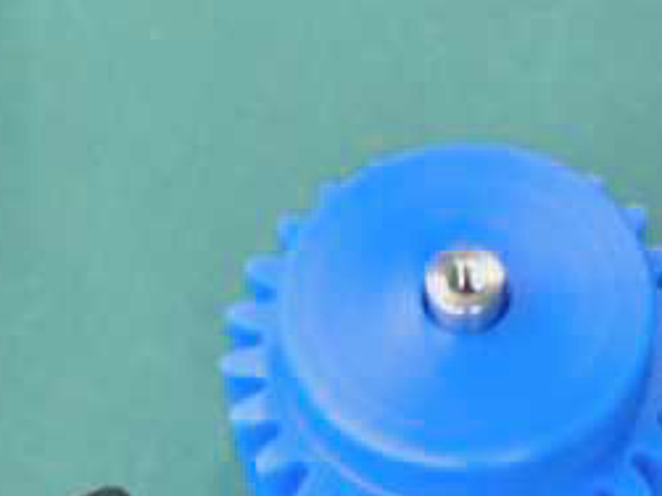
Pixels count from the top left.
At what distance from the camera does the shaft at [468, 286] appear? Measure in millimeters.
Roughly 260 mm from the viewpoint.
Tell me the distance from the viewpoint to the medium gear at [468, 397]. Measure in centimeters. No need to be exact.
That's 26 cm.
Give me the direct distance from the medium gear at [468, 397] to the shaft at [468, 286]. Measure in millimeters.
About 17 mm, straight-line.
